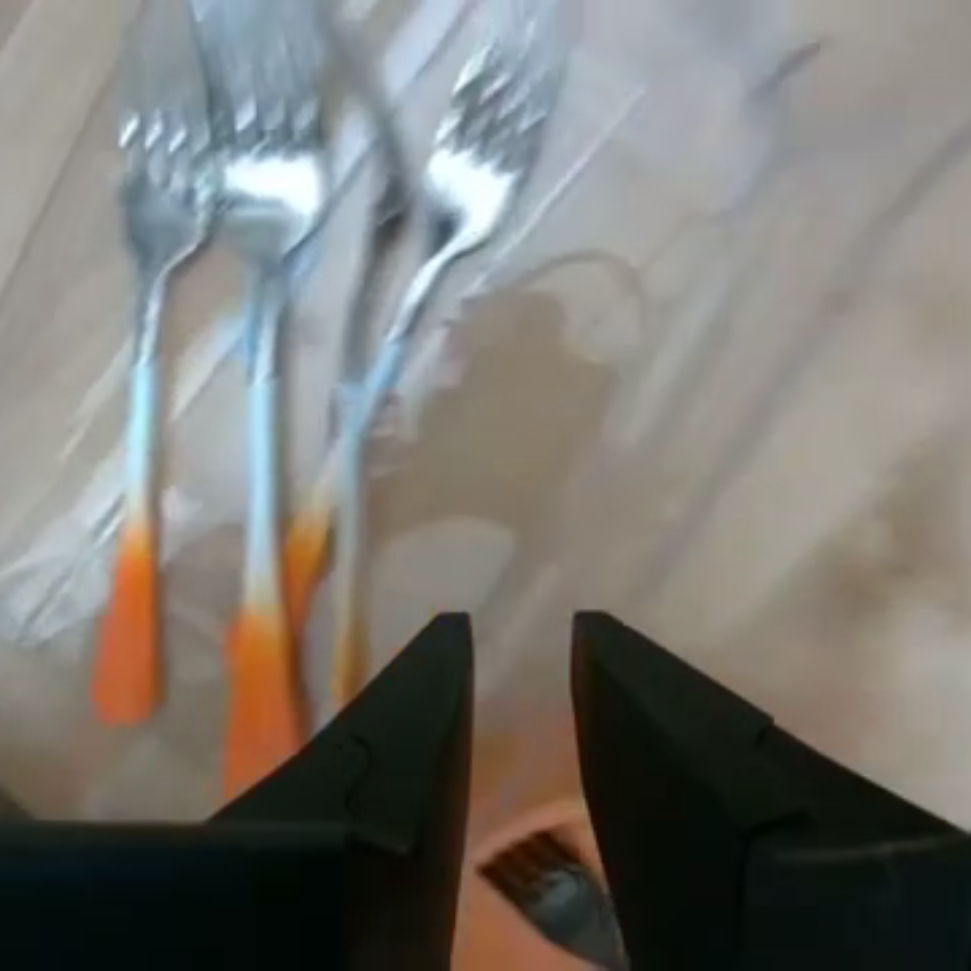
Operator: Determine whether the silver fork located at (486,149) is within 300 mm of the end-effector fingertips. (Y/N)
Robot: Y.
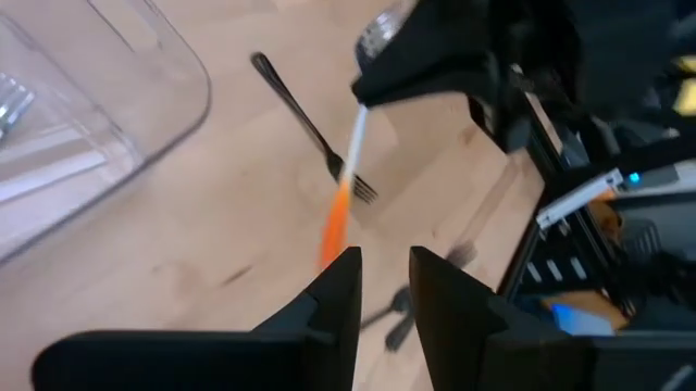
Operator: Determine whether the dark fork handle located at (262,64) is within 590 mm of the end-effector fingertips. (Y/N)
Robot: Y.
